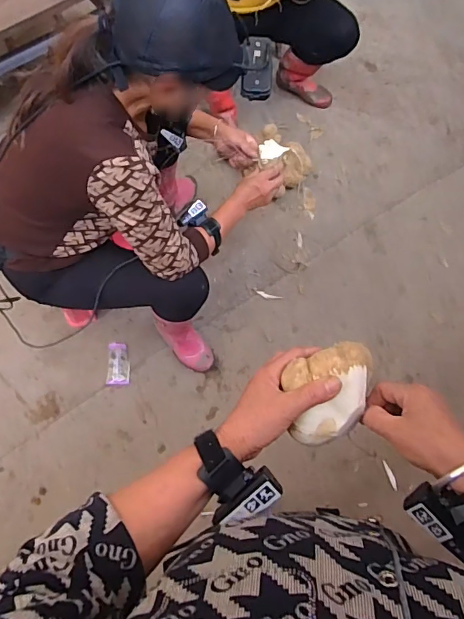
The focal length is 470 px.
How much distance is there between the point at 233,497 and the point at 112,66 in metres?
0.649

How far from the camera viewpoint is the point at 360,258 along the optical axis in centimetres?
153.9

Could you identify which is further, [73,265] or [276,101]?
[276,101]

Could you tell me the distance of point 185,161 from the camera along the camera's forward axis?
1.647 m

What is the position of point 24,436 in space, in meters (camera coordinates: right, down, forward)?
(-0.579, 0.354, 1.309)

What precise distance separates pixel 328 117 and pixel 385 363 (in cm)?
91.3

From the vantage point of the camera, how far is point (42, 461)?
4.217 ft

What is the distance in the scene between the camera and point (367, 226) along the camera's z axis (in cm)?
157.4

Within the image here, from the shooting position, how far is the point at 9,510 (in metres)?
1.240

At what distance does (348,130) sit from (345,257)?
0.497 metres

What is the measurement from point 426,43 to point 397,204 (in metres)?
0.766

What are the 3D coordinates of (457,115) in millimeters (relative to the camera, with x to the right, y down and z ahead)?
(840, -721, 1747)

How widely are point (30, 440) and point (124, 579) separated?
105.1cm

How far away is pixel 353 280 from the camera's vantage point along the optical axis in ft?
4.982

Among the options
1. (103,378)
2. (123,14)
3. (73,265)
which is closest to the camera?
(123,14)

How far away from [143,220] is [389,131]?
1.208 m

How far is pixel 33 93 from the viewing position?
0.797 metres

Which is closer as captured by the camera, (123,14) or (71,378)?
(123,14)

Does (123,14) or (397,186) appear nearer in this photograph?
(123,14)

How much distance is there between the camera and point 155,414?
134.7cm

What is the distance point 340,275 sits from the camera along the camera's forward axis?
1519mm

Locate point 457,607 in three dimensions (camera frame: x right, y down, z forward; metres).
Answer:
(0.135, 0.179, 0.282)

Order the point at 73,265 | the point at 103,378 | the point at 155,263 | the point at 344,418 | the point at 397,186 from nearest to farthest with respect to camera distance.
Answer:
the point at 344,418 → the point at 155,263 → the point at 73,265 → the point at 103,378 → the point at 397,186
